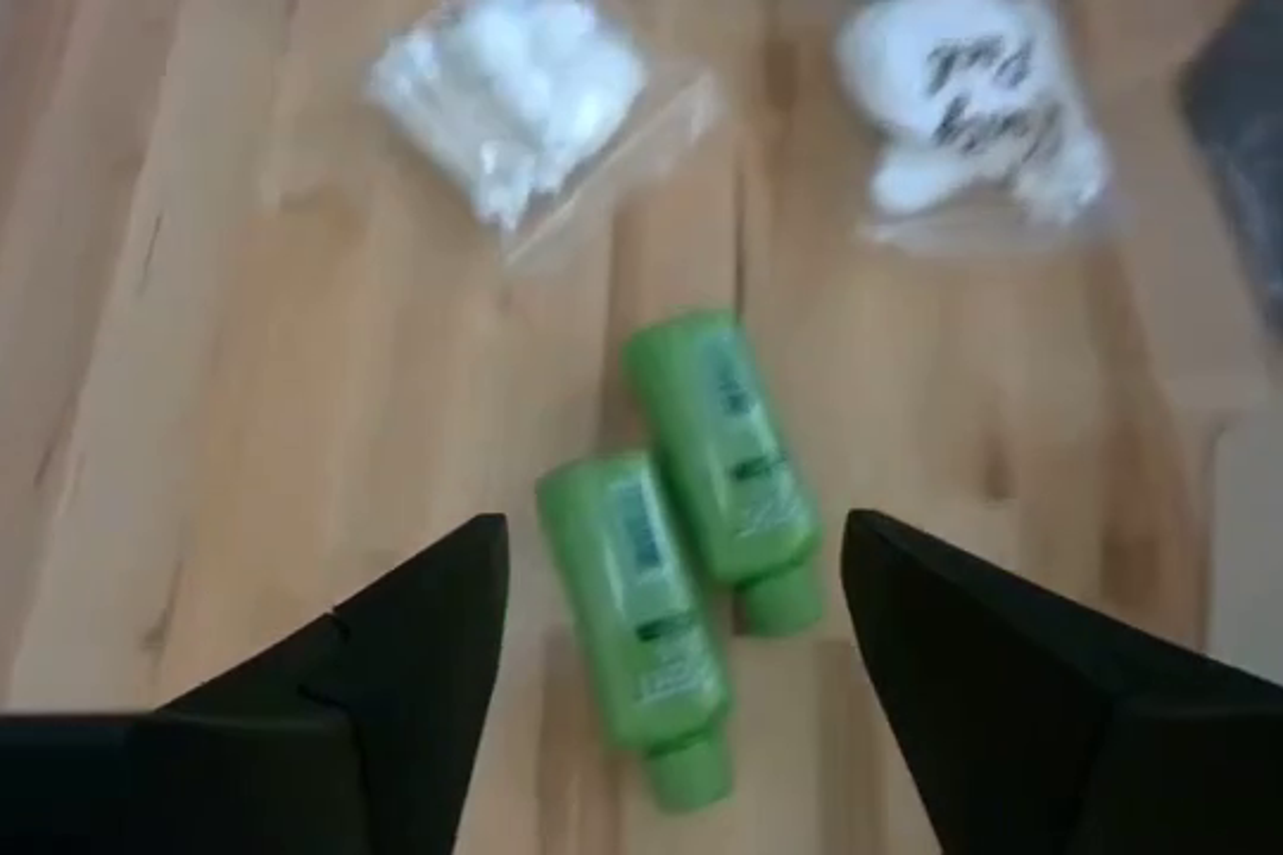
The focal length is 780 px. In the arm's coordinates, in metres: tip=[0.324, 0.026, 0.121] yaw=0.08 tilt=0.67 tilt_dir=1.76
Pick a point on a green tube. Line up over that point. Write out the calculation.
Green tube: pixel (618, 556)
Where the gripper would land: (688, 612)
Gap right in the image ≈ -0.019 m
Gap up in the image ≈ 0.015 m
Image right, in the arm's axes = (cos(yaw), sin(yaw)) = (cos(0.08), sin(0.08)) = (0.997, 0.080)
Image up, in the arm's axes = (-sin(yaw), cos(yaw)) = (-0.080, 0.997)
Move = gap right × image right + gap up × image up = -0.019 × (0.997, 0.080) + 0.015 × (-0.080, 0.997) = (-0.020, 0.013) m
Target = tip + move = (0.324, 0.026) + (-0.020, 0.013) = (0.304, 0.039) m
Length of the move = √((-0.020)² + 0.013²) = 0.024 m
Already lined up (within 0.02 m)? 0.024 ≥ 0.02, so no
